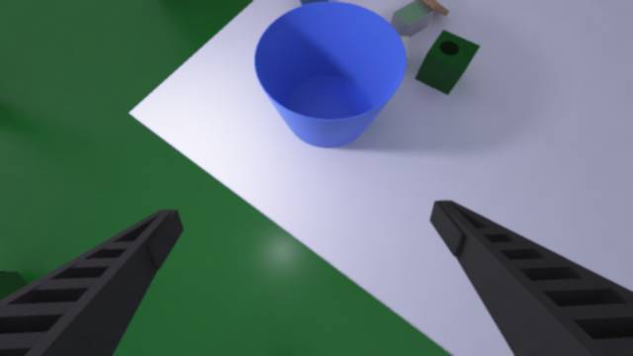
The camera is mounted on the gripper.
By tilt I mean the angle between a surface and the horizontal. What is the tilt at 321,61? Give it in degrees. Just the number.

77

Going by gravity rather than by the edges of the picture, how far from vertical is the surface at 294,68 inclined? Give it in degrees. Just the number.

13

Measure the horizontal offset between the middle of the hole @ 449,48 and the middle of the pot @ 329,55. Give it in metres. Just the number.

0.241

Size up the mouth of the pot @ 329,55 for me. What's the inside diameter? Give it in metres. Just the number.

0.224

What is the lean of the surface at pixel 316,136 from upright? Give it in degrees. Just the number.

12

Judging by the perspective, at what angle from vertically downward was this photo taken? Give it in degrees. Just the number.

20

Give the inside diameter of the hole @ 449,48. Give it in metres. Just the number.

0.036

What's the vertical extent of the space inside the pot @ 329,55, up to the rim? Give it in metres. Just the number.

0.138

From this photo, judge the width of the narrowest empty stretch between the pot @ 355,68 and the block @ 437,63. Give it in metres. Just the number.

0.094

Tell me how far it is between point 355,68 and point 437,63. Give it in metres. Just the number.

0.151

